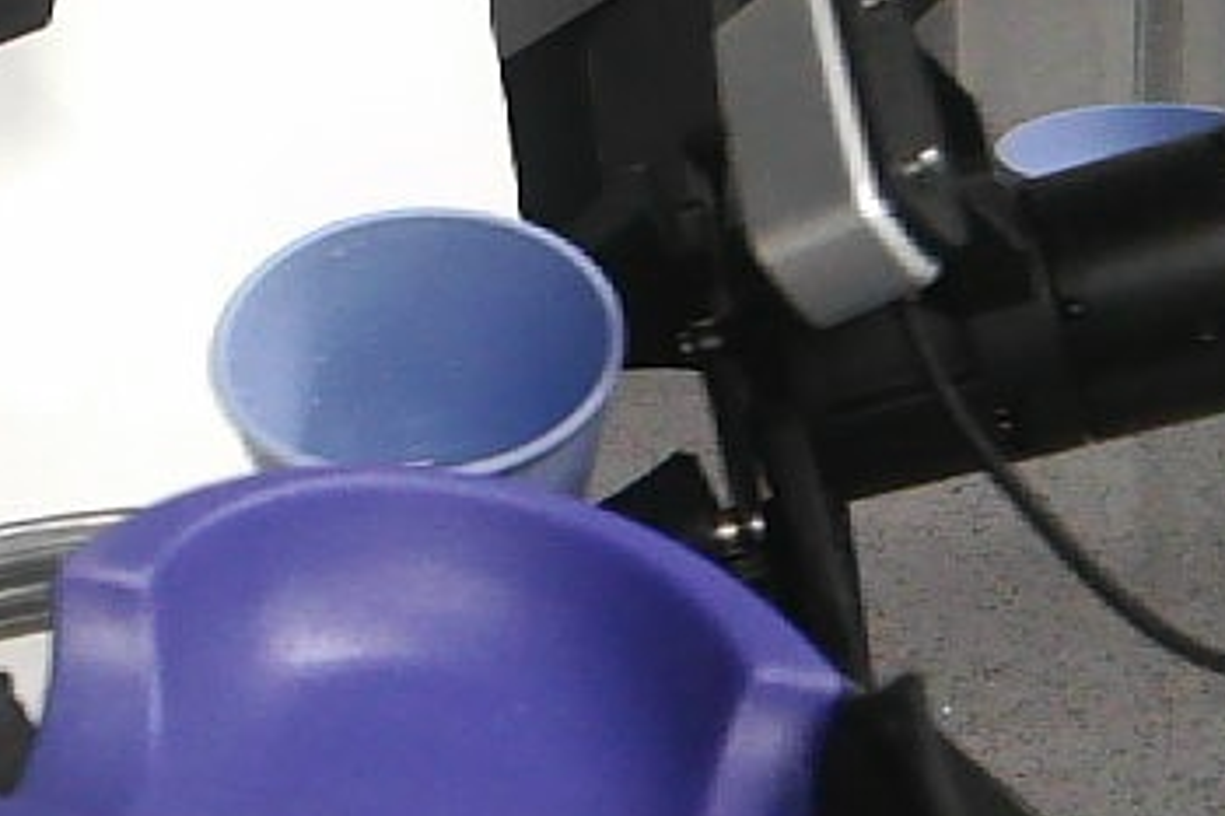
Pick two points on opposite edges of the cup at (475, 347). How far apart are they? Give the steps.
True size ~ 8.7 cm
Edges: (217, 328), (622, 359)
Apparent size = sqrt((622 - 217)**2 + (359 - 328)**2) = 406 px
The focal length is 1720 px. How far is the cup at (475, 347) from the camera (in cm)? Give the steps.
Distance from the camera = focal length * true size / apparent size = 1720 * 8.7 / 406 = 36.9 cm
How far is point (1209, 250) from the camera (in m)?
0.334
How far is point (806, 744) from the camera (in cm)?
12.0
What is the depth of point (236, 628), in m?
0.126
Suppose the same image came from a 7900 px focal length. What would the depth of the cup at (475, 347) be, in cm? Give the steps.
Distance from the camera = focal length * true size / apparent size = 7900 * 8.7 / 406 = 169.3 cm
